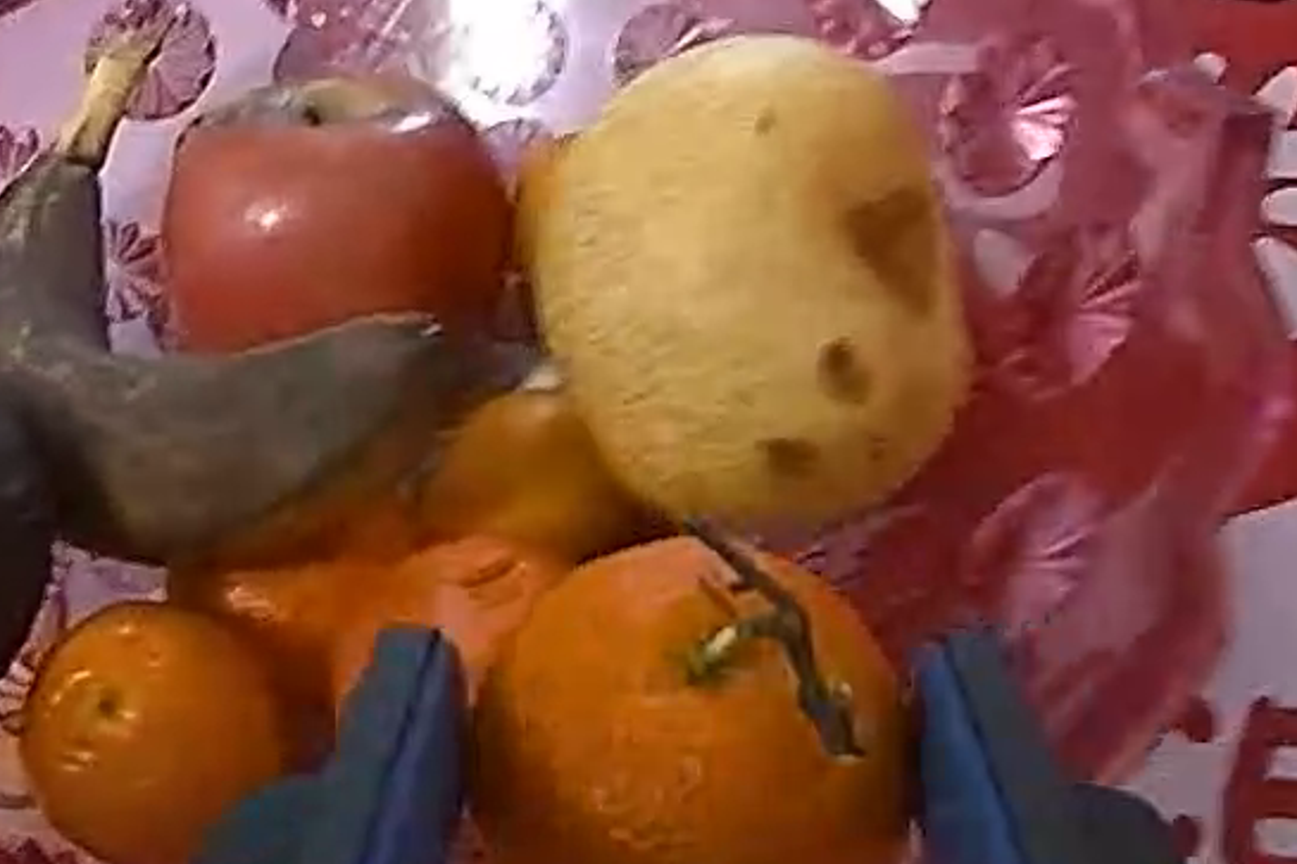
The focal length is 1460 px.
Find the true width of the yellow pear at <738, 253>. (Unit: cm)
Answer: 6.0 centimetres
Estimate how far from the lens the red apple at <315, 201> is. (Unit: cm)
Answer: 24.6 centimetres
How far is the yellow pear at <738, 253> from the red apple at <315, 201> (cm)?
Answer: 9.2 centimetres
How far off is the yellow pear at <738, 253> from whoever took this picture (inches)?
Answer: 7.4 inches
